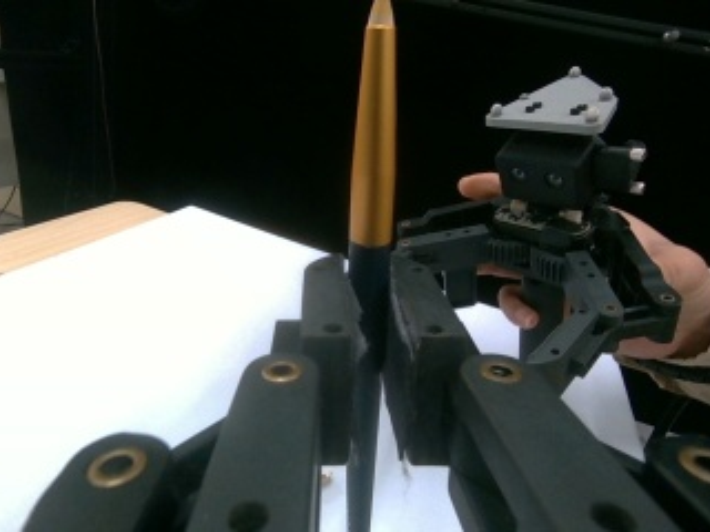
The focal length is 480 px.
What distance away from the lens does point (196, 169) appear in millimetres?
1421

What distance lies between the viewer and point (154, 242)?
48.0 cm

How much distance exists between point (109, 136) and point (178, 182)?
0.23 meters

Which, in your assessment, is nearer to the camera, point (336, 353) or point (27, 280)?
point (336, 353)

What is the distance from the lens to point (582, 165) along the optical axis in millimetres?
231

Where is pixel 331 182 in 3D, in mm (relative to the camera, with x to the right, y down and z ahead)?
(-64, -221, 1278)

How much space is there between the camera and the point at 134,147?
1.42 m

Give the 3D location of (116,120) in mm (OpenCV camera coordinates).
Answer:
(-683, -416, 1323)

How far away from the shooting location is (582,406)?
0.39 metres

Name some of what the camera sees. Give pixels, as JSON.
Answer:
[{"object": "held pen", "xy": [373, 142]}]

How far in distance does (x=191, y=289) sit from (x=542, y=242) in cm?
29.4

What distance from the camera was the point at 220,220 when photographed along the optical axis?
57.2cm

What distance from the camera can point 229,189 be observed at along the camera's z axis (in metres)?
1.40

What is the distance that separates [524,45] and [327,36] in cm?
44.9

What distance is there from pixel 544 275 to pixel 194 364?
231 mm

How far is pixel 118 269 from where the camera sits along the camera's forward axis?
0.42m

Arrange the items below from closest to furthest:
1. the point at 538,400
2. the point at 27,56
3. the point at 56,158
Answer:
the point at 538,400 < the point at 27,56 < the point at 56,158

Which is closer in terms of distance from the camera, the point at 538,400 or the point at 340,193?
the point at 538,400
